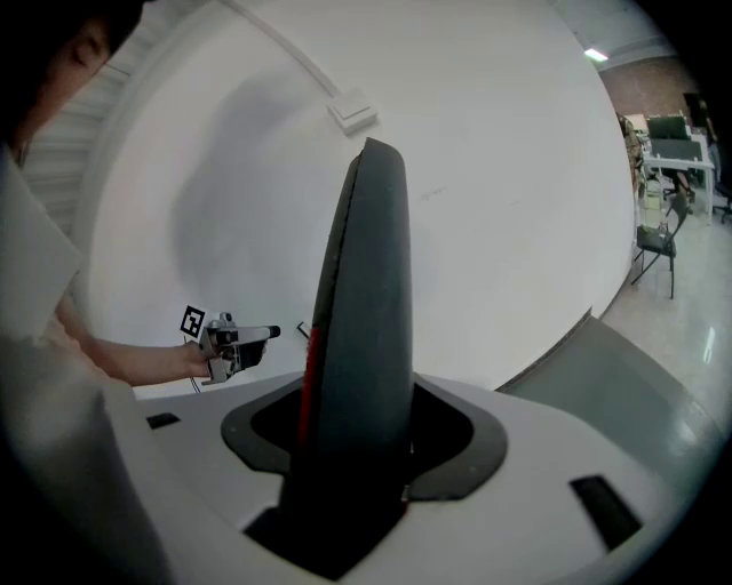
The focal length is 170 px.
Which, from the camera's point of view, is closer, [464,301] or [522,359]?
[464,301]

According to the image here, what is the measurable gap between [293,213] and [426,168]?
1.073ft

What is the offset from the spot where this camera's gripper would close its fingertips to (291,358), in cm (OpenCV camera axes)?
(-24.1, 16.8, 41.0)

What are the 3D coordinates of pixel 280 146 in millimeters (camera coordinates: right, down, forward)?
(-198, -331, 305)

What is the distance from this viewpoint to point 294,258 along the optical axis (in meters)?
0.406

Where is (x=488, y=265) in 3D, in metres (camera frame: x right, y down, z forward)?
(0.356, -0.073, 0.443)

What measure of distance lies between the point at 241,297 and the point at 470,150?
729 millimetres

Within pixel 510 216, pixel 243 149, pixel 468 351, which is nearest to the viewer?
pixel 243 149

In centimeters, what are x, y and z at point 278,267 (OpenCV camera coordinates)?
(-22.6, -5.8, 41.1)

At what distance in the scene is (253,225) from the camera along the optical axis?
36.7cm

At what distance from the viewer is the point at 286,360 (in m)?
0.519

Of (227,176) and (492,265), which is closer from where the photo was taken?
(227,176)

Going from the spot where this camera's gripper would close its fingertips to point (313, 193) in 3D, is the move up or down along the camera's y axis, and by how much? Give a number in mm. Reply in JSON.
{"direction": "up", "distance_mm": 274}

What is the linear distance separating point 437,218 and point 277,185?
0.389m

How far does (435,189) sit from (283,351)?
629 millimetres

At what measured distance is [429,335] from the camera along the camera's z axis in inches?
20.48

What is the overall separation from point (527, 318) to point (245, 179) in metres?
1.028

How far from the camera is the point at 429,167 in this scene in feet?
1.122

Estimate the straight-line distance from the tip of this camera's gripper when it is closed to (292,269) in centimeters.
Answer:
37.5

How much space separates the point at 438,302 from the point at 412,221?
0.239 meters

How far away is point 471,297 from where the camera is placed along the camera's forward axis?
0.479m

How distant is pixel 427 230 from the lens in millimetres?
398

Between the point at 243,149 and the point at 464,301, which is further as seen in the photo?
the point at 464,301

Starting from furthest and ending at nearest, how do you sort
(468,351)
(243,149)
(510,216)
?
(468,351)
(510,216)
(243,149)

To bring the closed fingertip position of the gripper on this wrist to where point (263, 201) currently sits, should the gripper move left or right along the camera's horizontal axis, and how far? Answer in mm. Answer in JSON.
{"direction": "left", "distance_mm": 239}

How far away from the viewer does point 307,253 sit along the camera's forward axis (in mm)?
403

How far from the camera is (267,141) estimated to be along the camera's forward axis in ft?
0.967
